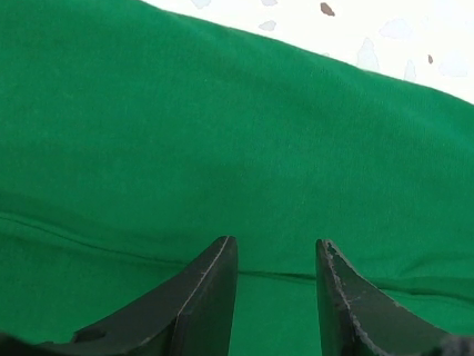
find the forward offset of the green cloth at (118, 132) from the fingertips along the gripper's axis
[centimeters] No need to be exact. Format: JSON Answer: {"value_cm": 5}
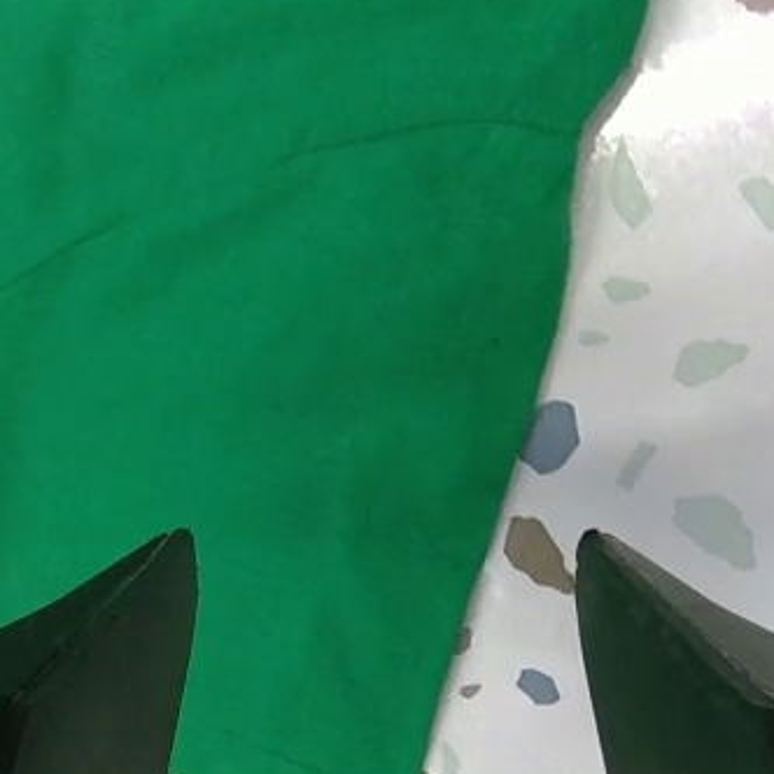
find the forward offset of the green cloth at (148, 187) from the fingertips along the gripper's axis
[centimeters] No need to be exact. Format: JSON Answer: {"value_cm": 9}
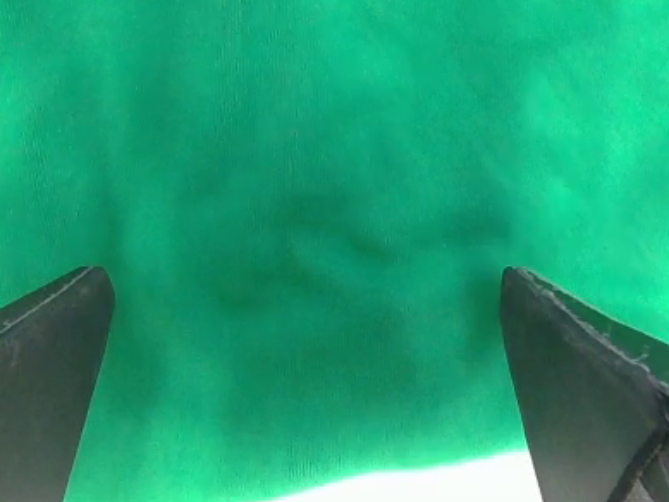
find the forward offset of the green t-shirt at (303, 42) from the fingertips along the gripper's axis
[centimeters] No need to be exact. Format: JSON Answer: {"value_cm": 4}
